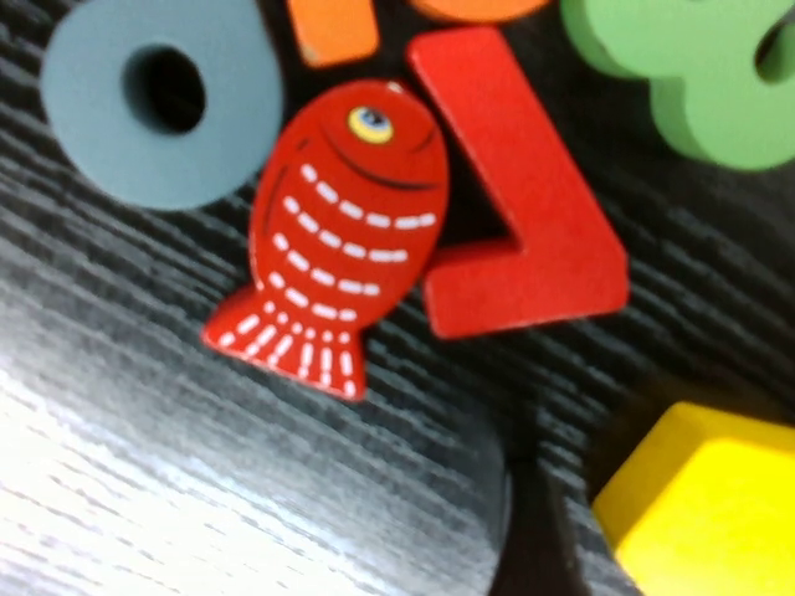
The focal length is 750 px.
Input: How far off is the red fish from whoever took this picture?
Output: 9.4 cm
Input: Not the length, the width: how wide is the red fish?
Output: 2.3 cm
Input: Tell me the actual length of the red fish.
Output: 4.0 cm
